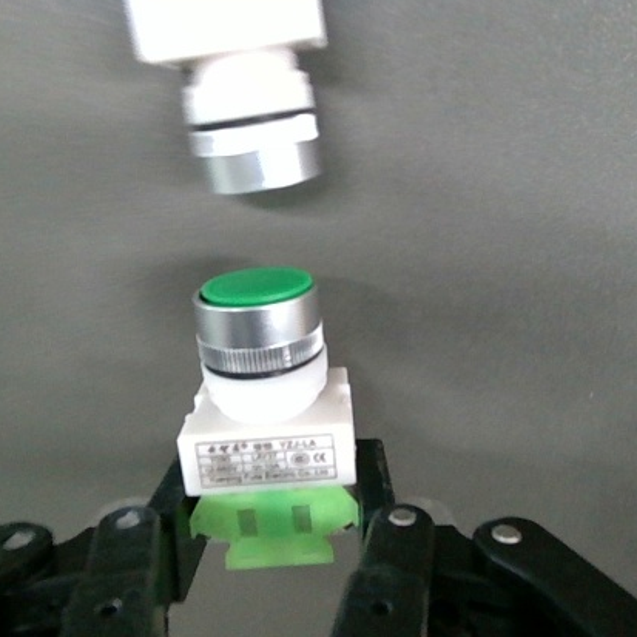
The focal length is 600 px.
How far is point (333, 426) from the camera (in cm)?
13.0
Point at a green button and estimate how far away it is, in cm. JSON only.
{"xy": [247, 289], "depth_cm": 13.6}
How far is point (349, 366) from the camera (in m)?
0.17
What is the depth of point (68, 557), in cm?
11.4
